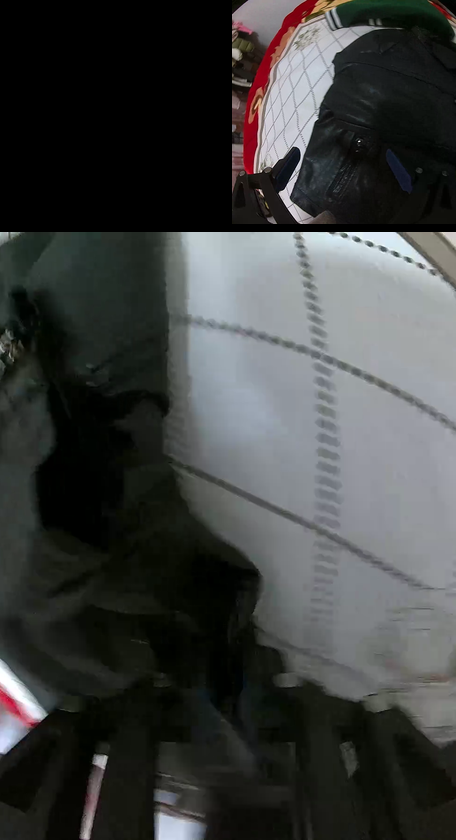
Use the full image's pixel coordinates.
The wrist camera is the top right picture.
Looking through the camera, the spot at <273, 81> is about 0.293 m away.
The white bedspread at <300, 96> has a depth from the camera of 0.224 m.
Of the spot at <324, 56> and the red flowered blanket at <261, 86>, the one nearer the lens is the spot at <324, 56>.
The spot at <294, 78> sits 0.247 m from the camera.
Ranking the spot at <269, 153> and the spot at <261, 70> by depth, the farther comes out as the spot at <261, 70>.
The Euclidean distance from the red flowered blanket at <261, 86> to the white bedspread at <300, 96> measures 0.276 m.
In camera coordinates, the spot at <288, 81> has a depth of 0.255 m.
